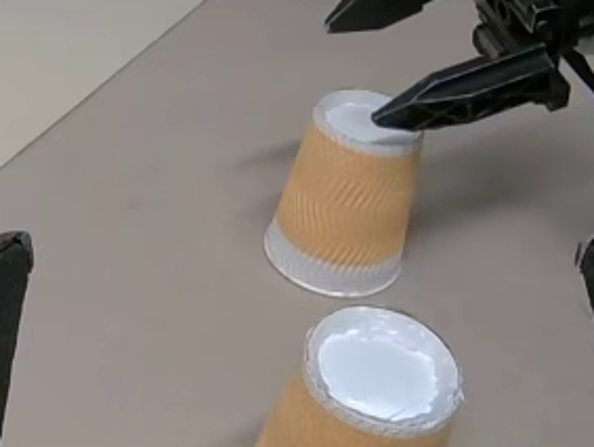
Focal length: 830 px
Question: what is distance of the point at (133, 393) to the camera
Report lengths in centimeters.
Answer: Roughly 33 cm

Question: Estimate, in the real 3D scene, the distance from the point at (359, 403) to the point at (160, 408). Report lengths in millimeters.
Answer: Roughly 109 mm

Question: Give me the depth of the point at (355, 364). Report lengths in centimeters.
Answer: Roughly 27 cm

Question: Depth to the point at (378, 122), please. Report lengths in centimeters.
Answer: Roughly 37 cm

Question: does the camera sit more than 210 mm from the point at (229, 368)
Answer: Yes

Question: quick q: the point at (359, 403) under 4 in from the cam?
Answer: No

